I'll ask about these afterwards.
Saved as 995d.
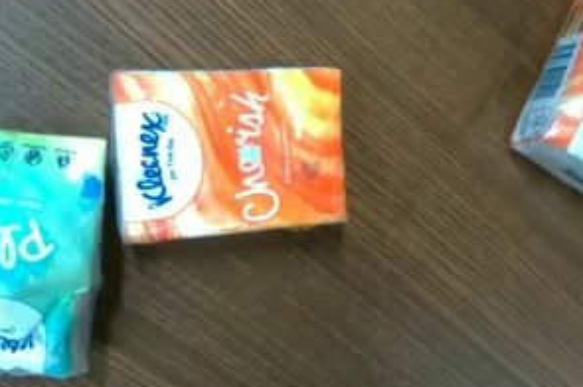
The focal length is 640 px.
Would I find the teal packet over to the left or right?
Left.
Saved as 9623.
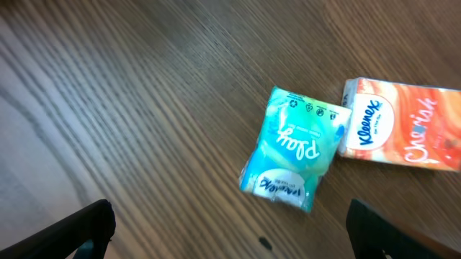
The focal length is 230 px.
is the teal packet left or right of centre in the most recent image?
Right.
